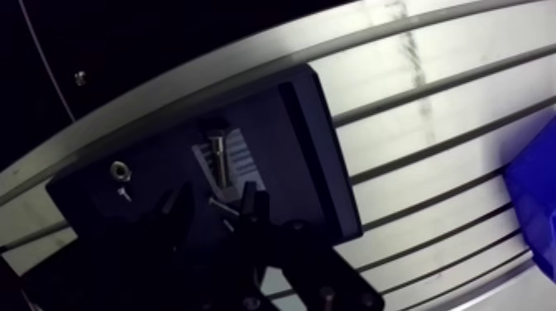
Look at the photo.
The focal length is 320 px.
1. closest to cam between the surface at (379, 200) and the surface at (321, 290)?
The surface at (321, 290).
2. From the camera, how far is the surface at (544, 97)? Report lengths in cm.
20.6 centimeters.
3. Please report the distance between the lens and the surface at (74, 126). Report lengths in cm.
20.5 centimeters.
